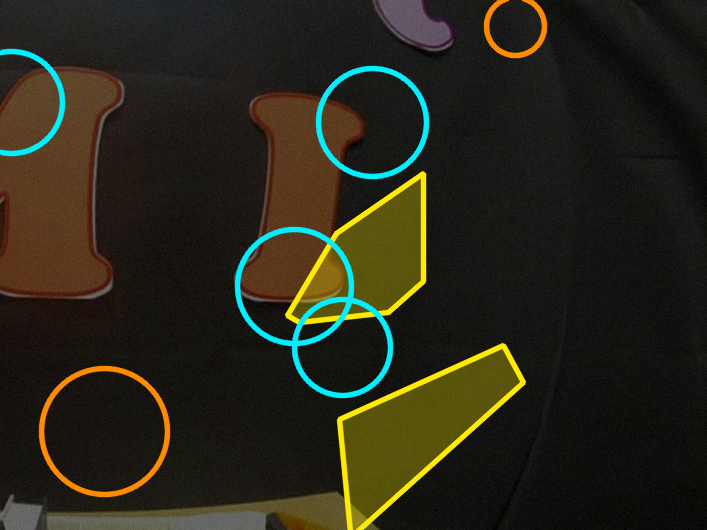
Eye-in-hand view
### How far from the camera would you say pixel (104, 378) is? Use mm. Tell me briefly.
523 mm or so.

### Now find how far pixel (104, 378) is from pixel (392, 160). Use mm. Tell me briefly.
Best guess: 493 mm.

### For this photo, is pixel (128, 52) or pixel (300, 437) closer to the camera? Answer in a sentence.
It looks like pixel (128, 52) is nearer.

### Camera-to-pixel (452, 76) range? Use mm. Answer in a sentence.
The depth is 731 mm.

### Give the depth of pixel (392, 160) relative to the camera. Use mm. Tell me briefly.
Looks like 673 mm.

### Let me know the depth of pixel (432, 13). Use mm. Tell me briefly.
About 719 mm from the camera.

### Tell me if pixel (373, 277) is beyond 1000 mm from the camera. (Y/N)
N

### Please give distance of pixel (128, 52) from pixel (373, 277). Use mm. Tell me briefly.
~441 mm

